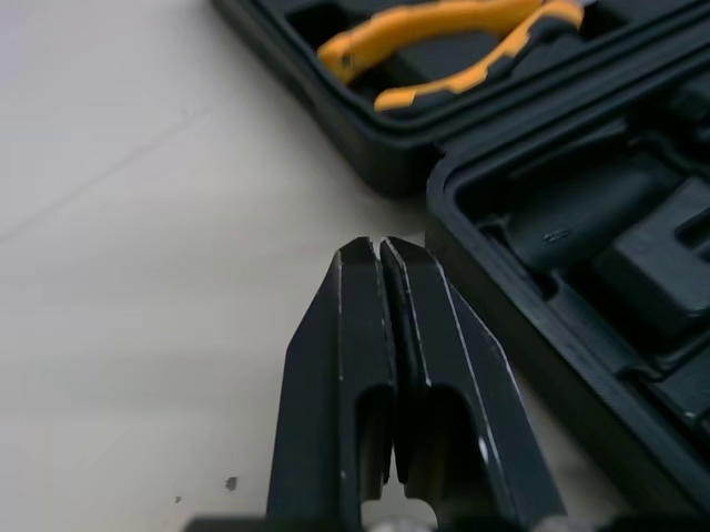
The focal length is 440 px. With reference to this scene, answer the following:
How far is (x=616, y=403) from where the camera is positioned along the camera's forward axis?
0.09 metres

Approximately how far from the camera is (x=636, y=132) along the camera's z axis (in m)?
0.16

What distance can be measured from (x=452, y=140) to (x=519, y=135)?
0.02 meters

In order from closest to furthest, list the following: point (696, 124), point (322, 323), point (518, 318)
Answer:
point (322, 323) → point (518, 318) → point (696, 124)

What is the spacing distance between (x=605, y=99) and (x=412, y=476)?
14.3 cm

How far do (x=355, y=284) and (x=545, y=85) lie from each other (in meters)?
0.12

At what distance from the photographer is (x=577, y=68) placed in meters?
0.15

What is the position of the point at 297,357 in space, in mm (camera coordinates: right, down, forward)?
(-8, 13, 61)

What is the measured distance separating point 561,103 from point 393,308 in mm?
116

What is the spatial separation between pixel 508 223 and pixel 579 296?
31mm

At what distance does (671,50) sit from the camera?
161 millimetres

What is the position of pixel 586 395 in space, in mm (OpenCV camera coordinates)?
(52, 29, 96)

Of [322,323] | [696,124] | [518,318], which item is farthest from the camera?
[696,124]

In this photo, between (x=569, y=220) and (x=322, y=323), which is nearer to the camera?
(x=322, y=323)

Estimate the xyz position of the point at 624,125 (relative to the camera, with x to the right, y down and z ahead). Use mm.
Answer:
(95, -49, 150)

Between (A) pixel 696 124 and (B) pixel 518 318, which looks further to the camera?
(A) pixel 696 124

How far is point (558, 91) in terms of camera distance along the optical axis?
0.15 metres

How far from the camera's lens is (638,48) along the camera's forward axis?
0.535ft

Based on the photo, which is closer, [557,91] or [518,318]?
[518,318]

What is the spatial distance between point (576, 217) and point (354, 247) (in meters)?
0.09

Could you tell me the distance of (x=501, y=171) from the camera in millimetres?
132

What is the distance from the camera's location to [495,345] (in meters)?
0.06

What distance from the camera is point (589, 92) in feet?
0.48
